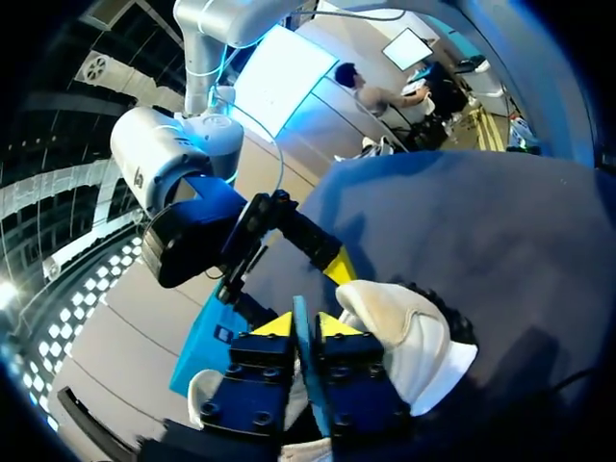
[request] Estimate how far from the lens pixel x=239, y=357 is. Measure in cm. Format: JSON
[reply] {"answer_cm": 7}
[request] Pixel x=427, y=136 or pixel x=177, y=317, farther from camera? Format: JSON
[reply] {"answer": "pixel x=177, y=317"}
[request] Which one is closer up, pixel x=272, y=108 or pixel x=295, y=173? Format: JSON
[reply] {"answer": "pixel x=272, y=108"}
[request] How far away does pixel x=356, y=225 sit from the point where this was shot in cm? Format: JSON
[reply] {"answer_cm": 40}
